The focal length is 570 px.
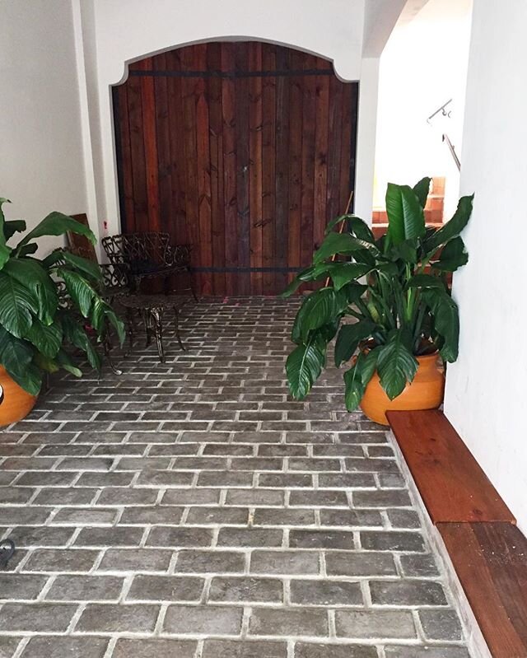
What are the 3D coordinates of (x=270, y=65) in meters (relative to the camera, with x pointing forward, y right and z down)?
(5.72, 0.07, -2.65)

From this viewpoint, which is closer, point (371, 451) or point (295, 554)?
point (295, 554)

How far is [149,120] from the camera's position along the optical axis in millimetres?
5848

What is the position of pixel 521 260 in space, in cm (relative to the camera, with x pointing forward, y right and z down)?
(194, 88, -23)

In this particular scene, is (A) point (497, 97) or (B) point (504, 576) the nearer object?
(B) point (504, 576)

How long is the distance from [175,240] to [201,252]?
0.30 meters

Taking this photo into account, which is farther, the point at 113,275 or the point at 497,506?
the point at 113,275

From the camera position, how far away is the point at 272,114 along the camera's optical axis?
581cm

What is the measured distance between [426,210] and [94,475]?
18.8ft

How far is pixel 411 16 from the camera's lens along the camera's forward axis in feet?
17.0

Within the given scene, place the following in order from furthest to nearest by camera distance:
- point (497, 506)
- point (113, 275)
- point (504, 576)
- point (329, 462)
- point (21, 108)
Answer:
1. point (113, 275)
2. point (21, 108)
3. point (329, 462)
4. point (497, 506)
5. point (504, 576)

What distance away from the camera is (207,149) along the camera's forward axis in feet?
19.4

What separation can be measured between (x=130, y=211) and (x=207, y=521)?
14.6 feet

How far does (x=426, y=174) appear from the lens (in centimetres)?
743

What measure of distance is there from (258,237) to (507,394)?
4.37 meters

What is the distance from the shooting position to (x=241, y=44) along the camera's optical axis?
569 cm

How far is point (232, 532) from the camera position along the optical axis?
2221 millimetres

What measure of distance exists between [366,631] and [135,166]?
17.2 ft

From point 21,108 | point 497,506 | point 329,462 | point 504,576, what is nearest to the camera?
point 504,576

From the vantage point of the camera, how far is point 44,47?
4.50m

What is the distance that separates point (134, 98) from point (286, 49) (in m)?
1.61

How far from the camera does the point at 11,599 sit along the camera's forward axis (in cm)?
189

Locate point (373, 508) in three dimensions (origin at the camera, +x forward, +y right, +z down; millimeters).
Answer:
(2359, 457, 746)
